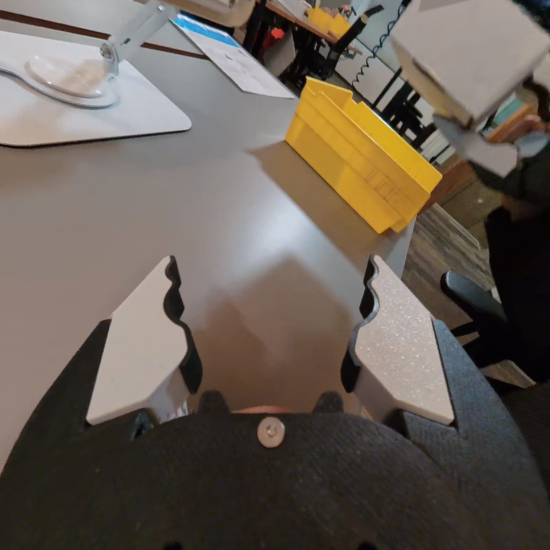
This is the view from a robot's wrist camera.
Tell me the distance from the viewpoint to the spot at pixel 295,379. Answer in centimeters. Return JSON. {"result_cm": 19.9}
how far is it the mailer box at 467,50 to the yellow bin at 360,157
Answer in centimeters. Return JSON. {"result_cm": 20.6}
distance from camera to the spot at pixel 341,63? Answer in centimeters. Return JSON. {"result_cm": 478.6}
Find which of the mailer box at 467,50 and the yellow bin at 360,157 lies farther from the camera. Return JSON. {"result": "yellow bin"}
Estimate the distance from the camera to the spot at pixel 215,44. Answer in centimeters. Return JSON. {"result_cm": 56.6}
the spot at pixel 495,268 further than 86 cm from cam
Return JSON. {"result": false}
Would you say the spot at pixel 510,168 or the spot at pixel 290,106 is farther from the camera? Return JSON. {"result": "spot at pixel 290,106"}
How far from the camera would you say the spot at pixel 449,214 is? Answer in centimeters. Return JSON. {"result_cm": 375.3}
